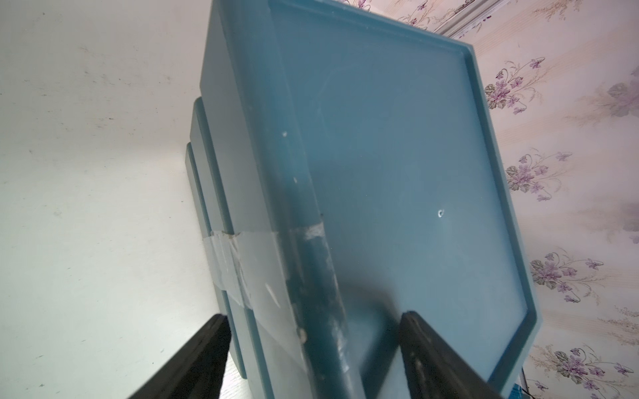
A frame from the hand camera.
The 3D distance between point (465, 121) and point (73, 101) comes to 35.3 centimetres.
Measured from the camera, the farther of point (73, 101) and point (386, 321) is point (73, 101).
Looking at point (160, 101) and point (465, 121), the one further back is point (160, 101).
